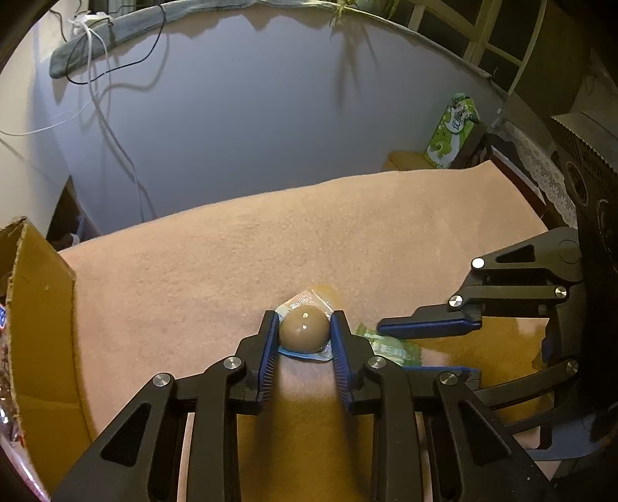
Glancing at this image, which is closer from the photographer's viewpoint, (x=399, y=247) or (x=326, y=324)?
(x=326, y=324)

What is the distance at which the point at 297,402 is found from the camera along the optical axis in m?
0.10

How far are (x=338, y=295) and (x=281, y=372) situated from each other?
0.06 m

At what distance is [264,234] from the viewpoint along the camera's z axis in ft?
0.50

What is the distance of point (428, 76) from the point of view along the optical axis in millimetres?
488

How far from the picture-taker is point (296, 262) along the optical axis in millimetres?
146

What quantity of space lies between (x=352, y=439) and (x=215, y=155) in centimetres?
60.0

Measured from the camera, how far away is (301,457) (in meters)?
0.09

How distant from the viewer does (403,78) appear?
0.49 metres

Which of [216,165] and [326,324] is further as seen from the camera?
[216,165]

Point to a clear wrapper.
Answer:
(305, 328)

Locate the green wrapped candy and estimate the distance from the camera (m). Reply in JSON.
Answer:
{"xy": [390, 348], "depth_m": 0.119}

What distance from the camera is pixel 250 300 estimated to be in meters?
0.13

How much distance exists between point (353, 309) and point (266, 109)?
51.5 centimetres

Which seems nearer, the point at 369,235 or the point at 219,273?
the point at 219,273

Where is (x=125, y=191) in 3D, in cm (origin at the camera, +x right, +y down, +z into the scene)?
(-46.5, -16.7, 47.2)

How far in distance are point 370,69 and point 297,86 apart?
20.5cm

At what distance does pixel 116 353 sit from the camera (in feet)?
0.31

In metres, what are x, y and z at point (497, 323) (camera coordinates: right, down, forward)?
(0.159, 0.056, 0.140)
